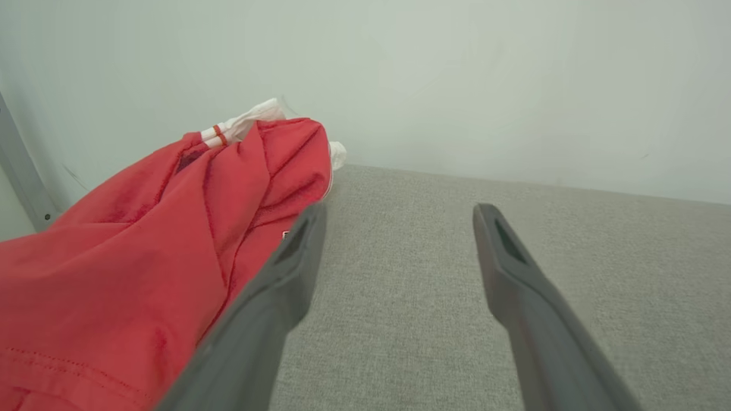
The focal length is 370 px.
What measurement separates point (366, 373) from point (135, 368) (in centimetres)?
11.5

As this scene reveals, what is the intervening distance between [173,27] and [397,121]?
13.95 inches

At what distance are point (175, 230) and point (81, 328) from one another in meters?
0.063

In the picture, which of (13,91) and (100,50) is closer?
(100,50)

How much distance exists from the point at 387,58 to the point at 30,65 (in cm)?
59.2

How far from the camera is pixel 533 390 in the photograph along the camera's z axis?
0.065 meters

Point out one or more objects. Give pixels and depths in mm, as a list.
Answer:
- garment (114, 279): 186 mm
- metal strip (5, 149): 640 mm

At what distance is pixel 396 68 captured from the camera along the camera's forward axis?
0.511 m

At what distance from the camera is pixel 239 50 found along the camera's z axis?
1.760ft

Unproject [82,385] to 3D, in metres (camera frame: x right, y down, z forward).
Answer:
(-0.136, 0.086, 0.188)

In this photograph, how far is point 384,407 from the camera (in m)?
0.198

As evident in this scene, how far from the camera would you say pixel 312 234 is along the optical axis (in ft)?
0.307

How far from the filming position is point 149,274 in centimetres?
19.1

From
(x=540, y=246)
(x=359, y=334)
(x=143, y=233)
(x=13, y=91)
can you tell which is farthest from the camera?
(x=13, y=91)

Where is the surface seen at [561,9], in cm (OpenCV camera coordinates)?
(25.0, -25.1, 43.4)

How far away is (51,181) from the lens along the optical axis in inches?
29.06

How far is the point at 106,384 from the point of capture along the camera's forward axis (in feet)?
0.613
